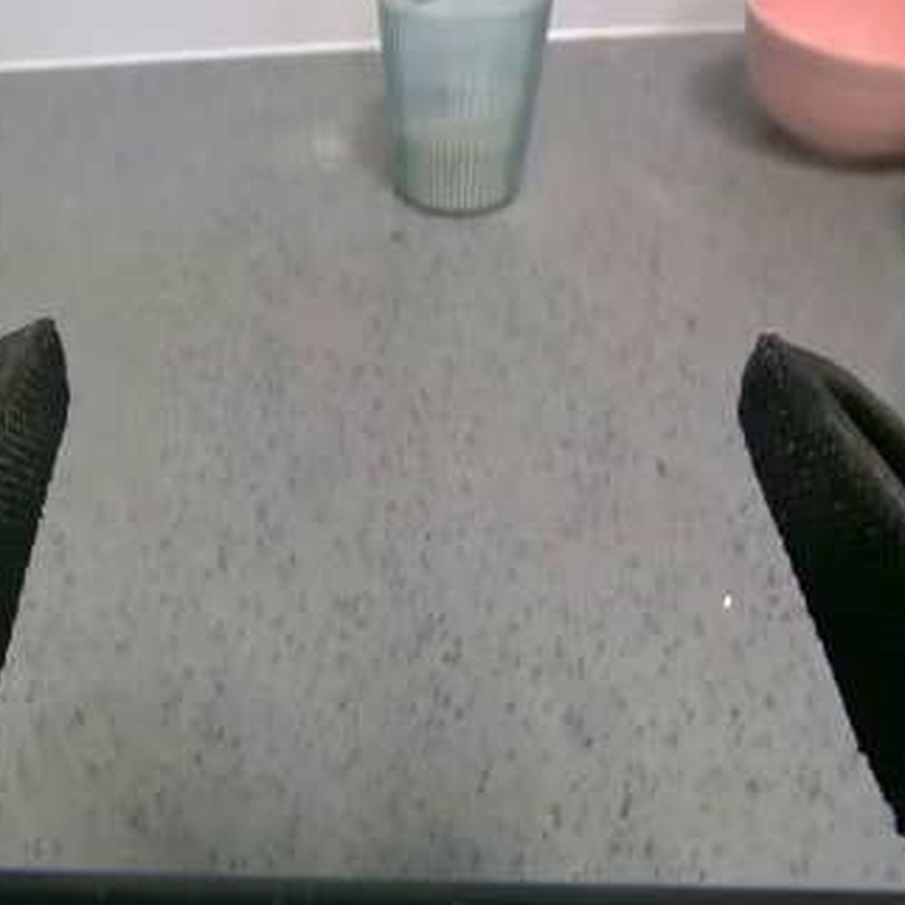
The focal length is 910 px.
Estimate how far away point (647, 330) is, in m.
0.409
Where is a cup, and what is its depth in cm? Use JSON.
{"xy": [465, 85], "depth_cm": 43.0}
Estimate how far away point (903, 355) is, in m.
0.388
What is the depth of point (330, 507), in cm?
34.8
